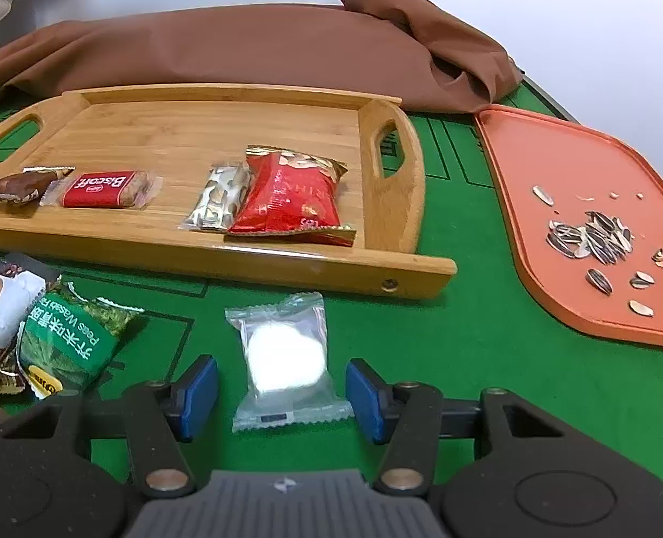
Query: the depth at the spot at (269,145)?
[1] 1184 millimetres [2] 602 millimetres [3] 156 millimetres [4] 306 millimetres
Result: 4
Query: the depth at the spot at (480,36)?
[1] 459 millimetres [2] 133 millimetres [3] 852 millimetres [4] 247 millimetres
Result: 1
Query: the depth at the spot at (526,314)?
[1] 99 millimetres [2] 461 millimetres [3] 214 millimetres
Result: 3
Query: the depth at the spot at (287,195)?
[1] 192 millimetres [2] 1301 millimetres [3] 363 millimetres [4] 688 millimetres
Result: 1
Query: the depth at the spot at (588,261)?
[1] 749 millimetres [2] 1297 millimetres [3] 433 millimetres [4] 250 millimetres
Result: 4
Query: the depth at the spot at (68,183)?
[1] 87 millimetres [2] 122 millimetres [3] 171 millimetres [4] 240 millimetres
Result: 4
